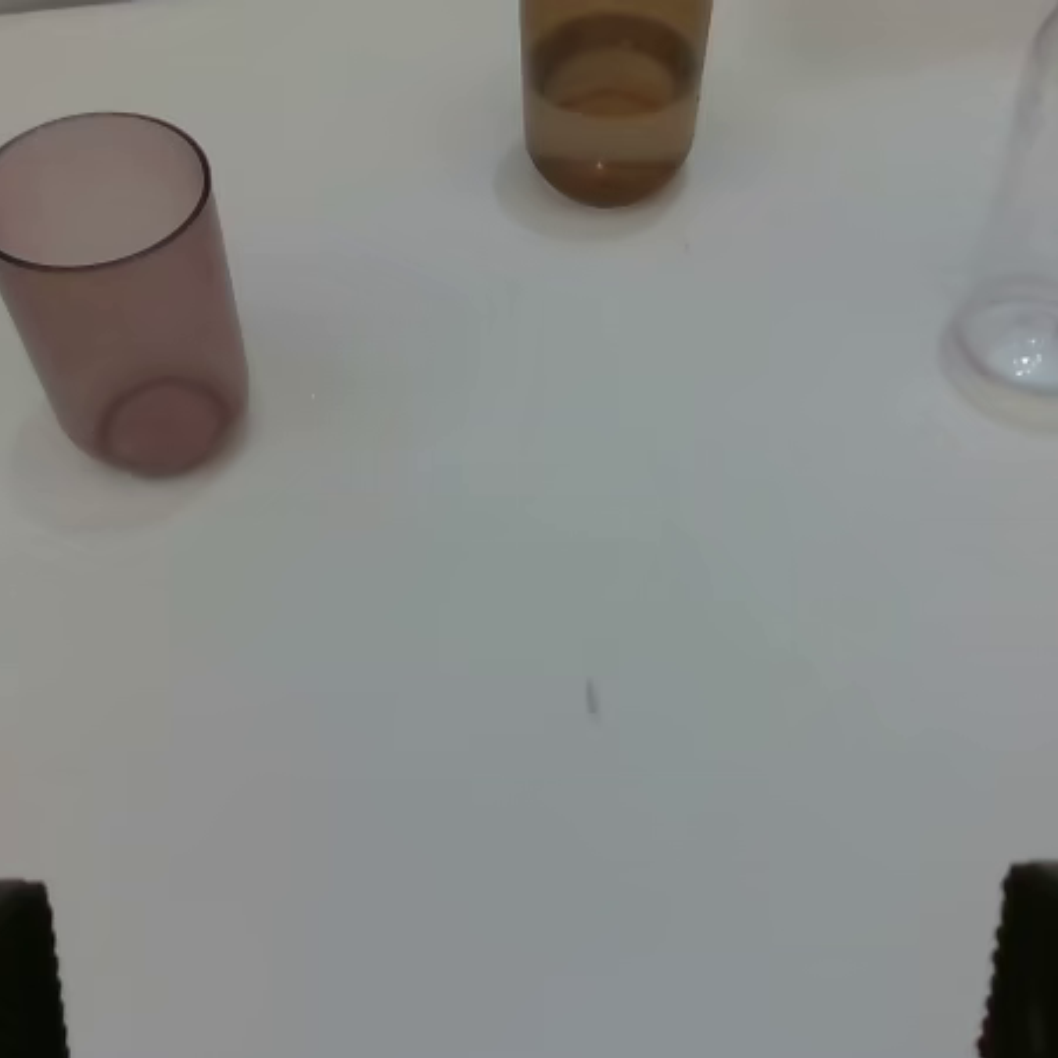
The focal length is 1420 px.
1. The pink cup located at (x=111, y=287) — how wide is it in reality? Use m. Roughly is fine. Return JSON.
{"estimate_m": 0.06}
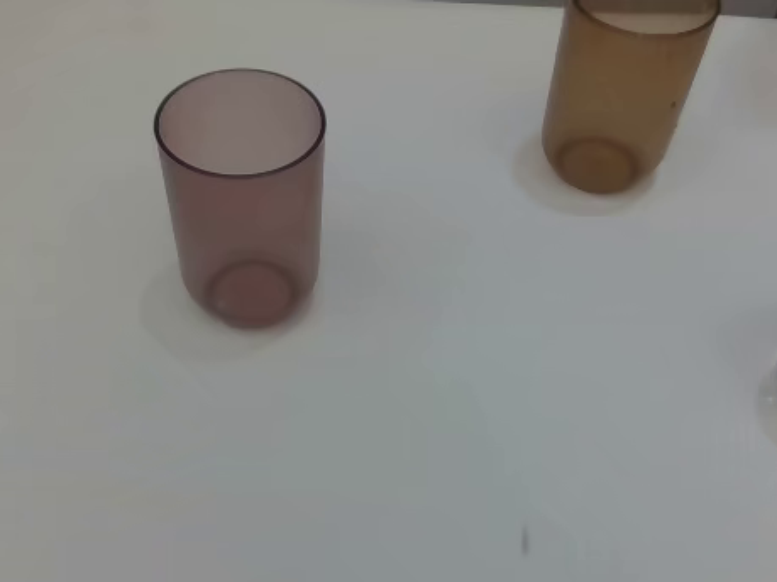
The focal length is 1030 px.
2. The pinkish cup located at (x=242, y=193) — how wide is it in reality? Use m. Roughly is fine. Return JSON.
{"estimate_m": 0.06}
